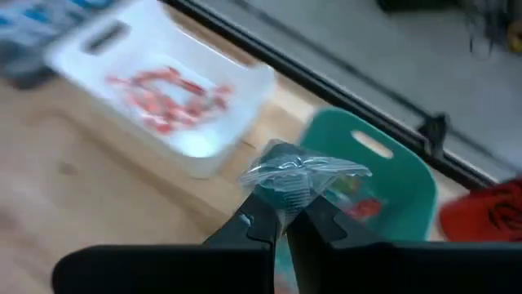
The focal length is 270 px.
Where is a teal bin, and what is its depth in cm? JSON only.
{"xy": [401, 182], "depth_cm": 28.7}
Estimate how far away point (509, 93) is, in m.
1.844
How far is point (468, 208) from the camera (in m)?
0.291
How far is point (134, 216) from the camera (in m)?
0.276
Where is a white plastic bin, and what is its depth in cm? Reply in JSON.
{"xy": [131, 41], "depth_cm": 32.7}
